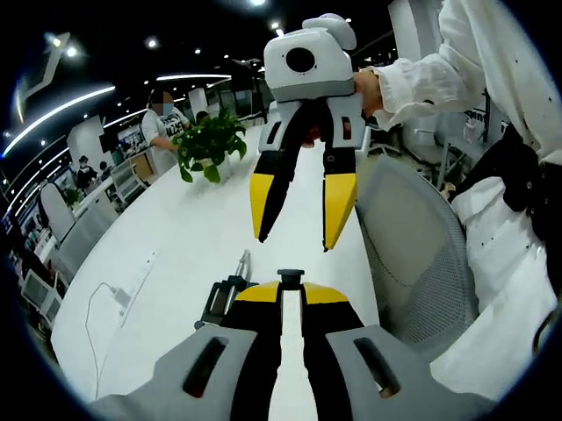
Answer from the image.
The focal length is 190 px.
Please report the distance between the lens and pixel x=237, y=138. I need it in centimetres. Round it. Number only.
75
depth from camera for pixel x=384, y=72
I need it in centimetres. Round it. Number only.
17
Guess how far pixel x=197, y=218 is from the lens. I need it in centimetres. Round it. Number only.
58
